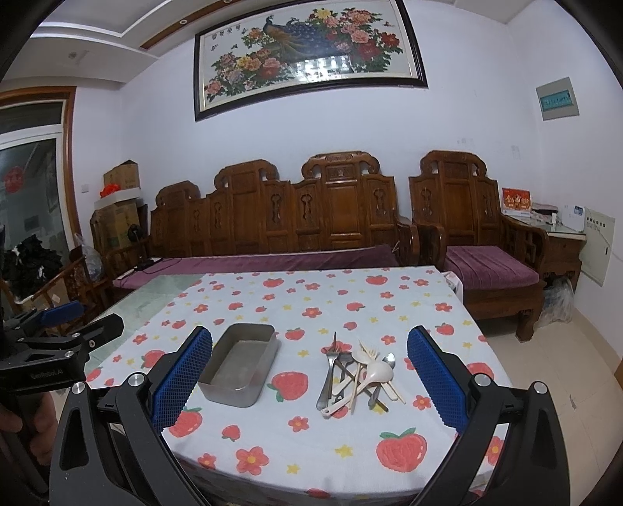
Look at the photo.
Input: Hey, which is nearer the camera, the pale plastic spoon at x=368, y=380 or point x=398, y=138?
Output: The pale plastic spoon at x=368, y=380.
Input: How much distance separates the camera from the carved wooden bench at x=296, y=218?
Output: 160cm.
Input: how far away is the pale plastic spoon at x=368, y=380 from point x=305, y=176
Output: 142cm.
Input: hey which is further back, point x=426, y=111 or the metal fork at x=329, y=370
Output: Point x=426, y=111.
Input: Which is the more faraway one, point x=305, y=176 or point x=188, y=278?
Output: Point x=305, y=176.
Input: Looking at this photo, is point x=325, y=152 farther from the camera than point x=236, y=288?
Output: Yes.
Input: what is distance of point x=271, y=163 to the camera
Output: 159cm.
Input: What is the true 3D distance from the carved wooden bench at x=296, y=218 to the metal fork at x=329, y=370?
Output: 127cm.
